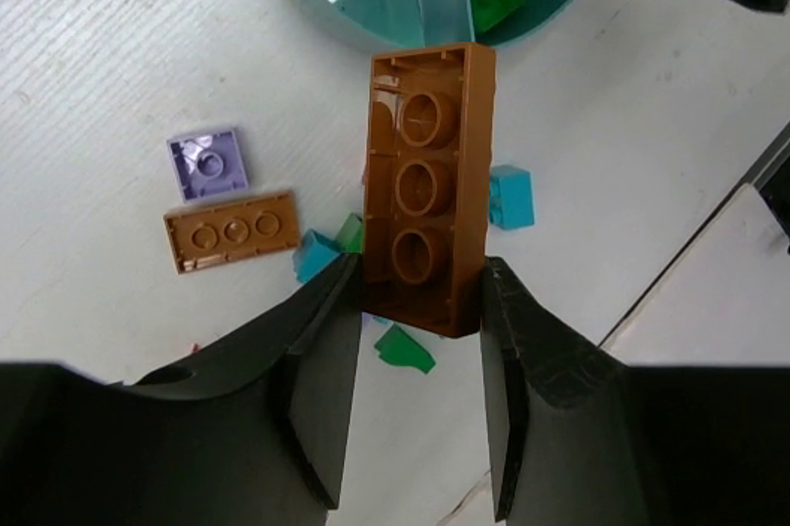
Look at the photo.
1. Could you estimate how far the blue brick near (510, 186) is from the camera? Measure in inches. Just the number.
13.0
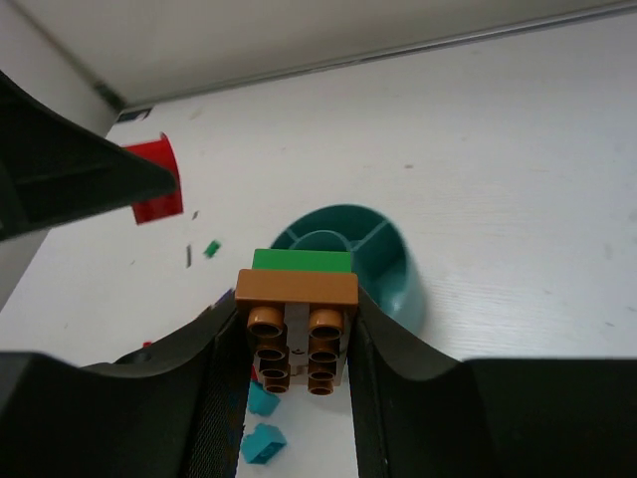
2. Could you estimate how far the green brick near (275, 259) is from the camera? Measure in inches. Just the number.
5.0
